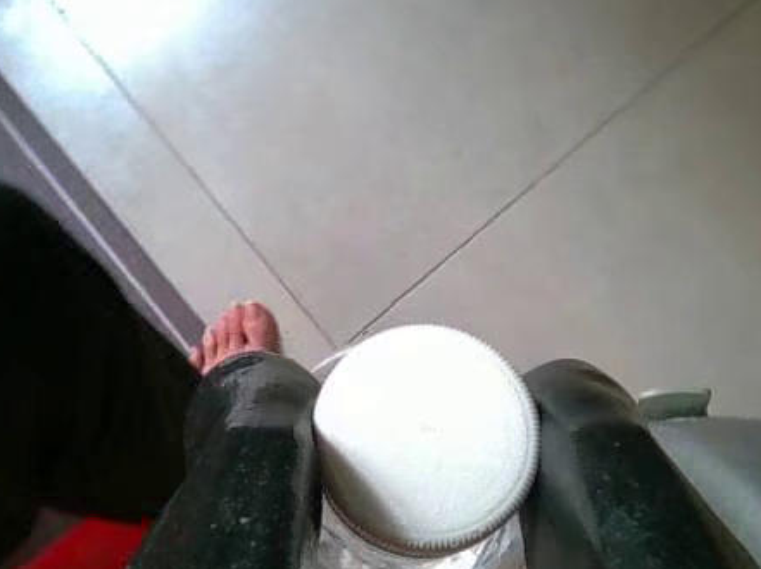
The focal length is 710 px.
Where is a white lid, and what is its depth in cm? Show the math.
Position in the image: (425, 419)
Edge pixels: (408, 326), (449, 551)
Span in pixels = √((449 − 408)² + (551 − 326)²) = 229 px
Actual span ≈ 2.8 cm
Distance = focal length × actual span ÷ span in pixels = 710 × 2.8 ÷ 229 = 8.7 cm
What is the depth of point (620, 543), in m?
0.061
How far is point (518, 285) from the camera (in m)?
0.646
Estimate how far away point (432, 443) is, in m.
0.081
